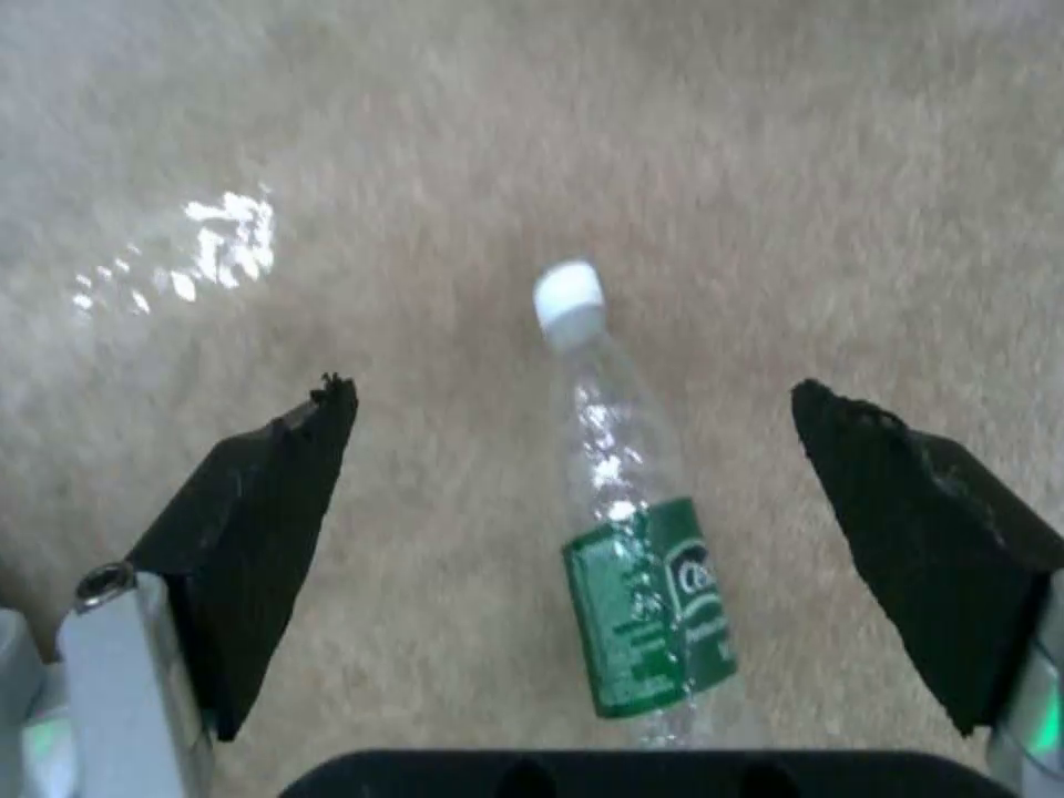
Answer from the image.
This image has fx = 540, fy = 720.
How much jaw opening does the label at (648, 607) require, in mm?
Something like 56 mm.
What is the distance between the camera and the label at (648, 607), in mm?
I'd say 207 mm.
